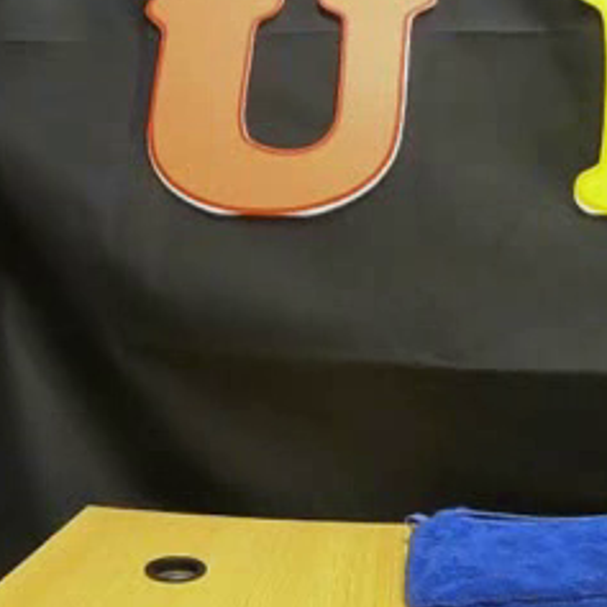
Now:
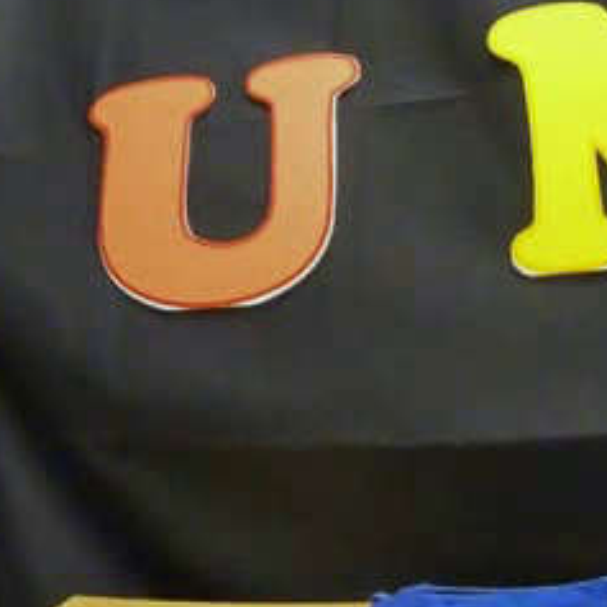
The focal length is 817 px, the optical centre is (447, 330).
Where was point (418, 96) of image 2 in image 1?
[494, 27]
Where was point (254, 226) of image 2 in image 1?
[316, 137]
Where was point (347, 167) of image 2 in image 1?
[416, 89]
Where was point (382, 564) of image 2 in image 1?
[408, 485]
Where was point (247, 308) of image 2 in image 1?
[301, 218]
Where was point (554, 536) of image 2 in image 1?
[583, 469]
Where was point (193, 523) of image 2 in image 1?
[217, 434]
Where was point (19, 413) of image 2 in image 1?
[40, 312]
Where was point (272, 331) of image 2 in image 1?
[323, 244]
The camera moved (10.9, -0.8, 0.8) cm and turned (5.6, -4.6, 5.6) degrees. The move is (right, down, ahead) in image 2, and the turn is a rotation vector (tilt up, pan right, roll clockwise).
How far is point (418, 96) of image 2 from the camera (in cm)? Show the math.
In image 1: (494, 27)
Lens distortion: too large to triangulate
Estimated depth ≈ 77.8 cm
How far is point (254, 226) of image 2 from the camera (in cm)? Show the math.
In image 1: (316, 137)
Lens distortion: too large to triangulate
Estimated depth ≈ 78.8 cm
